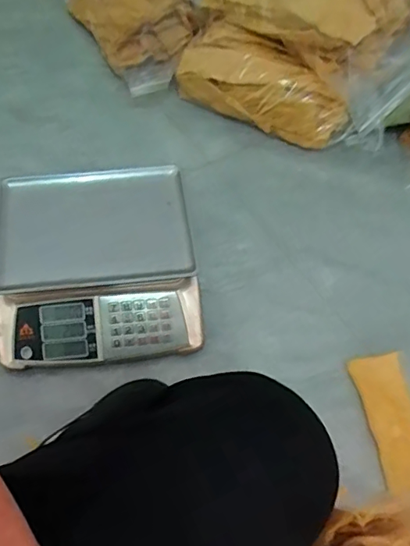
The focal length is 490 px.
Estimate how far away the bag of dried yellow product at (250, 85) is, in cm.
106.5
